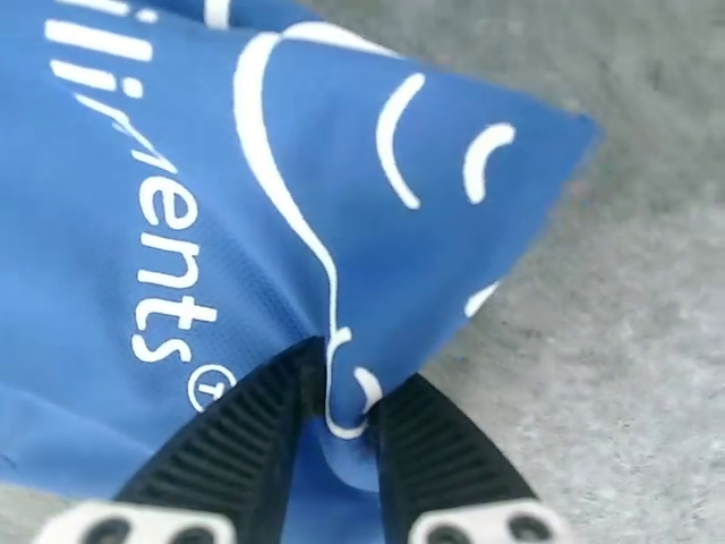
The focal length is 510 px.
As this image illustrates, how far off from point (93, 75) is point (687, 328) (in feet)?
0.562

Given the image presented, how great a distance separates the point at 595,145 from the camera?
5.05 inches

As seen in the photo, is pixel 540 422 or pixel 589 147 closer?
pixel 589 147

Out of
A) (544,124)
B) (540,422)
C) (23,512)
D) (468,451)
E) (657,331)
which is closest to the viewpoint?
(468,451)

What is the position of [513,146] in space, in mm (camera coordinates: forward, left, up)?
(120, -33, 30)

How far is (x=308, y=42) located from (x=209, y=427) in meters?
0.083

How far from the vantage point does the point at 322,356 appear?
126 mm

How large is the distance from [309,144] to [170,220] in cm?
4.3

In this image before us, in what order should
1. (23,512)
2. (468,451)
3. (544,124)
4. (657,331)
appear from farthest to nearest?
1. (23,512)
2. (657,331)
3. (544,124)
4. (468,451)

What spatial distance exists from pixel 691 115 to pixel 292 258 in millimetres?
104

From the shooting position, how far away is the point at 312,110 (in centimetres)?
11.7

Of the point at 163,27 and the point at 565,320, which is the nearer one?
the point at 163,27

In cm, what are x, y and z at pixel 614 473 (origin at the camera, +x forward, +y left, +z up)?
(17.9, -8.4, -7.0)

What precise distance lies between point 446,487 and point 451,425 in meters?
0.017

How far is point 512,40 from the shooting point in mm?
119

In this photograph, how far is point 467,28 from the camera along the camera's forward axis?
11.9cm

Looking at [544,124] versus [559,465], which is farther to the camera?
[559,465]

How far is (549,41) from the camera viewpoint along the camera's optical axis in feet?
0.390

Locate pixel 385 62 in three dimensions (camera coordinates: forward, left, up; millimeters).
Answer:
(115, -3, 47)

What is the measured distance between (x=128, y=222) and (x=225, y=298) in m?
0.032

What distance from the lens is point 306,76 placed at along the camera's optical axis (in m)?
0.114

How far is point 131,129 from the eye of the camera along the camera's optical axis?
0.403ft

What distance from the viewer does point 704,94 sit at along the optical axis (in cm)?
12.1
